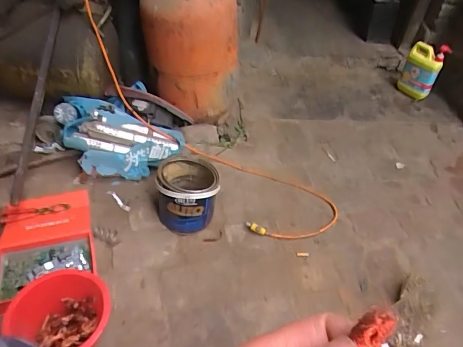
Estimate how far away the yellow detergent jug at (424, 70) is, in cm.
150.4
